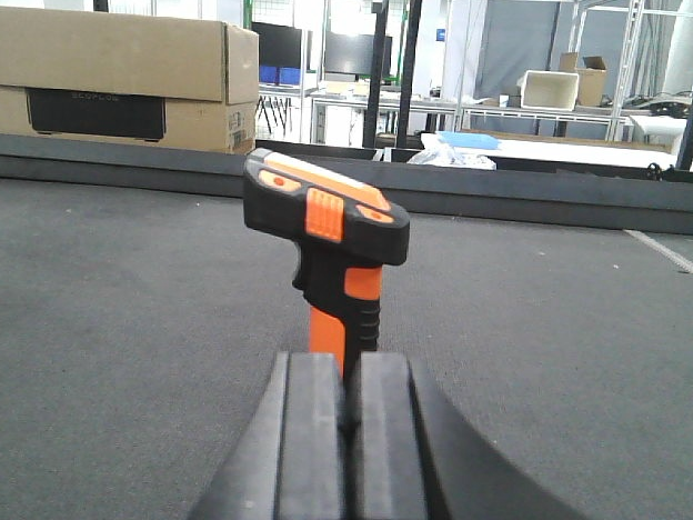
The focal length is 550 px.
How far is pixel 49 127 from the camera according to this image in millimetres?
999

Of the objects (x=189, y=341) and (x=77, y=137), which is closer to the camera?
(x=189, y=341)

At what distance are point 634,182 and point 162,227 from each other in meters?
0.762

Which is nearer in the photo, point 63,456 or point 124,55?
point 63,456

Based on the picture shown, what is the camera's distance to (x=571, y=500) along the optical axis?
33.5cm

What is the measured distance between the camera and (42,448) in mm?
353

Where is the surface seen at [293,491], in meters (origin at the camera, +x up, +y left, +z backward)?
(-0.033, 0.007, -0.078)

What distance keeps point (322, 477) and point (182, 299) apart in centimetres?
51.9

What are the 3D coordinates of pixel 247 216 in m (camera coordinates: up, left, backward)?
(0.025, 0.056, -0.308)

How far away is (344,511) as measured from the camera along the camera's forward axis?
76 mm

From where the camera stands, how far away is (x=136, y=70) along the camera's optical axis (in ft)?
3.135

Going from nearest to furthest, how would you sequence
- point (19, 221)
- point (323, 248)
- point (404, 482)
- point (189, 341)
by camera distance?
point (404, 482), point (323, 248), point (189, 341), point (19, 221)

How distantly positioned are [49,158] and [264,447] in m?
1.060

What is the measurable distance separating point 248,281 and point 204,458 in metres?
0.293

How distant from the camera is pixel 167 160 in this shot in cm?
97.3

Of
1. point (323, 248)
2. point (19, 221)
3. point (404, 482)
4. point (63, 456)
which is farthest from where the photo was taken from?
point (19, 221)

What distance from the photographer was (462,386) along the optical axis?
17.60 inches

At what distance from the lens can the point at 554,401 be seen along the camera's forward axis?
43.3 cm

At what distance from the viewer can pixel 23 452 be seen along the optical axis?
34.7 centimetres

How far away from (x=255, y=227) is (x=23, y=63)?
89.1cm

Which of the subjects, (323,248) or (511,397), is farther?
(511,397)

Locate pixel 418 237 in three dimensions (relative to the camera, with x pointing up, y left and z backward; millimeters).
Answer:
(34, -108, -823)

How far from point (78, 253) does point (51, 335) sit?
0.216 meters
